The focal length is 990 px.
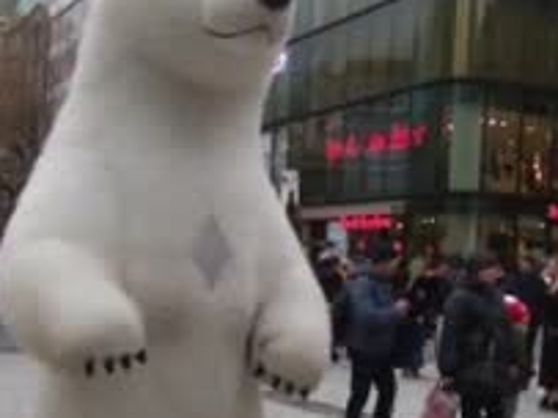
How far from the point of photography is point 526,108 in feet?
86.7

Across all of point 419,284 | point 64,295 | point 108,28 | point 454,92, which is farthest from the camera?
point 454,92

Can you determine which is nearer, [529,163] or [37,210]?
[37,210]

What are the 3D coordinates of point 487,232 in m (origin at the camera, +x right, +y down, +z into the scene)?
(5.35, 0.62, 25.53)

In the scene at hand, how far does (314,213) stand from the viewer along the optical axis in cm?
3167

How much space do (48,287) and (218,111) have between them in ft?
3.44

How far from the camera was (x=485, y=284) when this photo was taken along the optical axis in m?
6.68

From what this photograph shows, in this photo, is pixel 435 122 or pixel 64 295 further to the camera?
pixel 435 122

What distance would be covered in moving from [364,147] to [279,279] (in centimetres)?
2520

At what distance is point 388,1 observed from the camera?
2805 centimetres

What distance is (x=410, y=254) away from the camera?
85.3ft

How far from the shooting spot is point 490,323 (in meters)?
6.54

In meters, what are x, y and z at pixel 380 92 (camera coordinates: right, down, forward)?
(2.85, -3.22, 28.29)

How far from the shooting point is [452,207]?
1008 inches

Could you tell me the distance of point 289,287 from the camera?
391cm

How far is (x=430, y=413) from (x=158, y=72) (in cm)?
353

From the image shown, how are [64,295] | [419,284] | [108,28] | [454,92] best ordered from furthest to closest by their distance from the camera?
[454,92] → [419,284] → [108,28] → [64,295]

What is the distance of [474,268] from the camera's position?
6762mm

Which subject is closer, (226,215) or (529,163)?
(226,215)

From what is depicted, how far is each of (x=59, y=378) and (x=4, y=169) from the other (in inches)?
1105

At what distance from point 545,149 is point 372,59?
553 centimetres

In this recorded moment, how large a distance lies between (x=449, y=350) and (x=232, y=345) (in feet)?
10.3

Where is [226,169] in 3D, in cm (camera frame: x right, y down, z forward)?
(-20, -15, 393)
